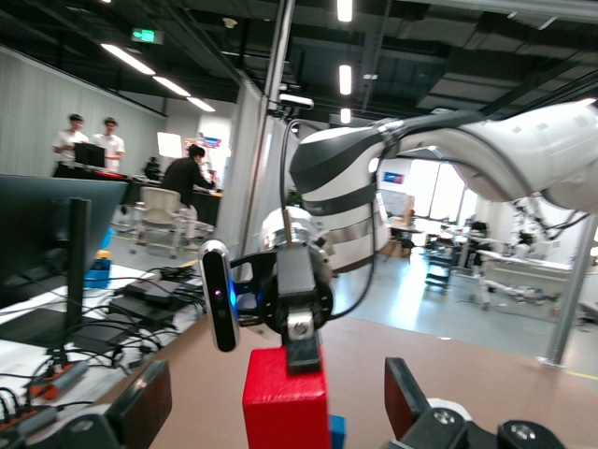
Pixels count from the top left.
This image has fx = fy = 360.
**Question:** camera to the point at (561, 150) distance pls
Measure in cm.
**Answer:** Estimated at 47.3 centimetres.

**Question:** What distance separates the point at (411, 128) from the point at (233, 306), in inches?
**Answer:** approx 12.0 inches

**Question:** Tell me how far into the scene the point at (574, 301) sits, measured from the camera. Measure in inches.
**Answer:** Its depth is about 51.2 inches.

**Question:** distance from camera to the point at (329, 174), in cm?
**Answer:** Estimated at 42.8 centimetres.

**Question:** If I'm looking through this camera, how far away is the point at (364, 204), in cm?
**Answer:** 44.8 centimetres or so.

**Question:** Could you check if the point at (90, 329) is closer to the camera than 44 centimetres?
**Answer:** no

